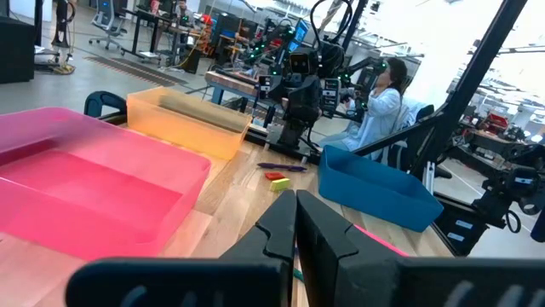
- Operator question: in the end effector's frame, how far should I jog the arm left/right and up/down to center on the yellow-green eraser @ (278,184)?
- Left 0.3 cm, down 18.4 cm.
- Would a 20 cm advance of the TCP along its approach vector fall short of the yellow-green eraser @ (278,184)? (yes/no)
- Yes.
